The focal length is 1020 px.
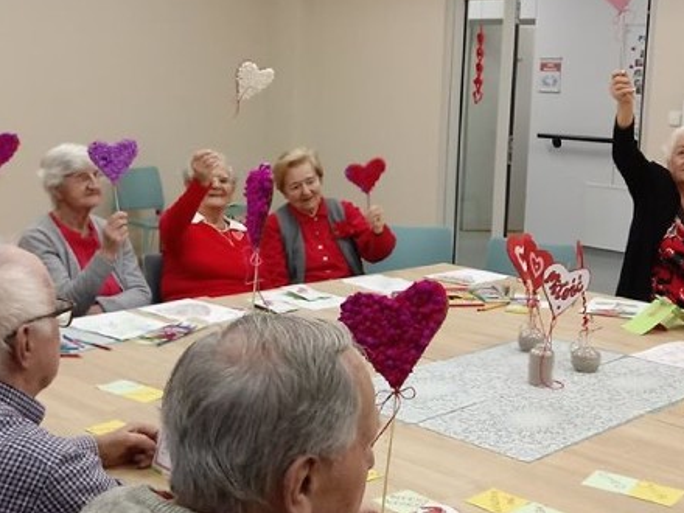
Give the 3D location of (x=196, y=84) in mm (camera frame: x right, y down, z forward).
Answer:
(-1122, -1328, 7858)

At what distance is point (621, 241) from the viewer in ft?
26.9

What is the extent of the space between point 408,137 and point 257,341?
6578mm

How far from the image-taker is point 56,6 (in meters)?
6.95

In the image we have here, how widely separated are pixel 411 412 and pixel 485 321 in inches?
42.2

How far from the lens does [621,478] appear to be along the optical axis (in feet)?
6.93

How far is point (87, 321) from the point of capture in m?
3.34

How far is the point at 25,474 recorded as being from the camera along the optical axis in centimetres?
147

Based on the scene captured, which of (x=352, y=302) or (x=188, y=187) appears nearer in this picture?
(x=352, y=302)

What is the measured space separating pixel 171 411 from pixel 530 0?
751cm

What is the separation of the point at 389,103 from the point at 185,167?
1626mm

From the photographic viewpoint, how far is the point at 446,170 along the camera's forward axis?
752cm

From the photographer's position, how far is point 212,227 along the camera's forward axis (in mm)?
4202

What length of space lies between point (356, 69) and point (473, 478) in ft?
20.0

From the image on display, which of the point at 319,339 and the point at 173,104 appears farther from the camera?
the point at 173,104

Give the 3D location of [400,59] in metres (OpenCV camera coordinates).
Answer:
(0.44, -1.48, 7.61)

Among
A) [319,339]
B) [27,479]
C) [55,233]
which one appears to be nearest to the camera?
[319,339]

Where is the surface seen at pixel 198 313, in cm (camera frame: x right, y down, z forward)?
(-49, 19, 351)

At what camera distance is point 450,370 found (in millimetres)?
2881

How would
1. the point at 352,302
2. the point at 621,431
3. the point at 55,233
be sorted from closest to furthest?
the point at 352,302 → the point at 621,431 → the point at 55,233

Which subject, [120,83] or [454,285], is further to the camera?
[120,83]

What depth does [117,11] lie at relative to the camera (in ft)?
23.9

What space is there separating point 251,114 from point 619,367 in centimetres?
573
